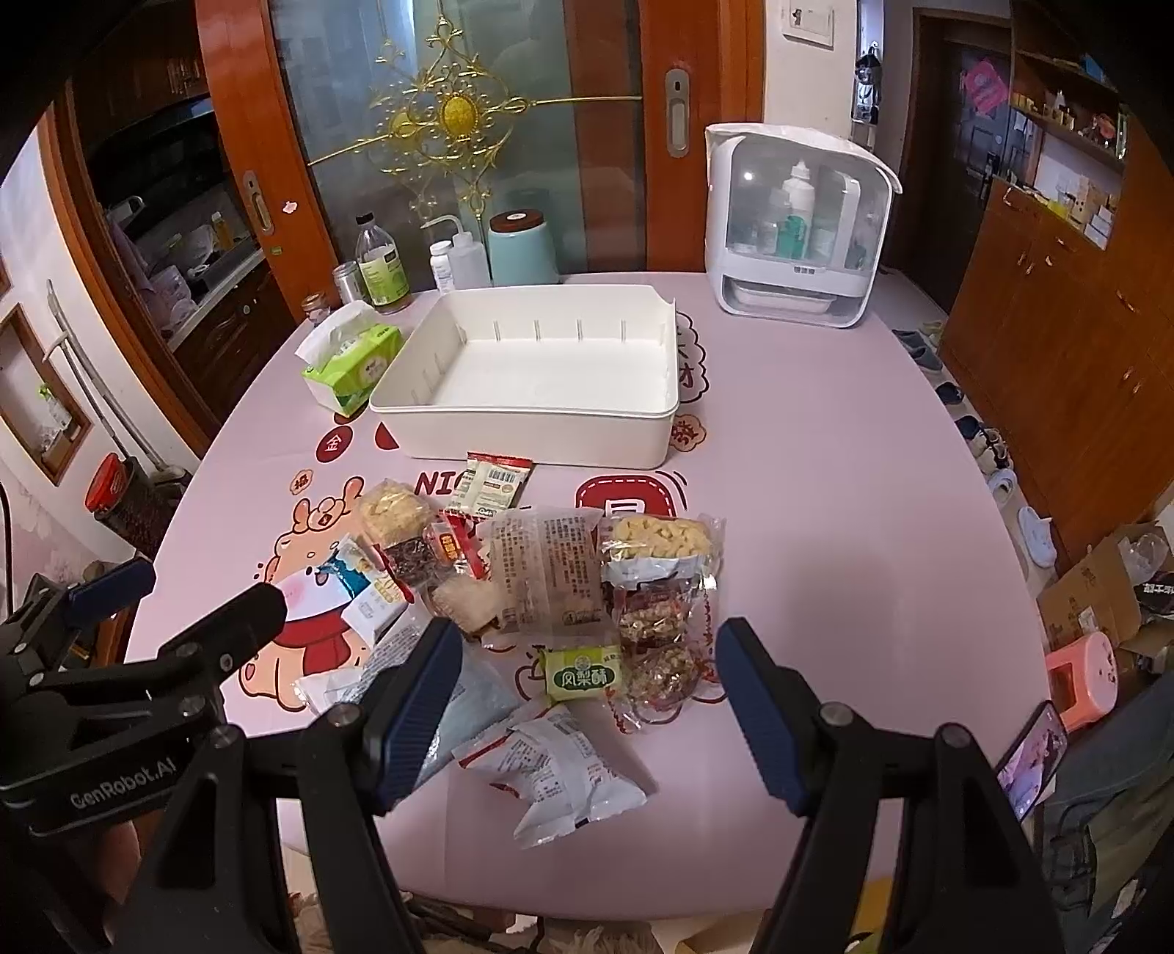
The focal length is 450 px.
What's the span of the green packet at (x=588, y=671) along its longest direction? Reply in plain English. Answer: That's around 0.057m.
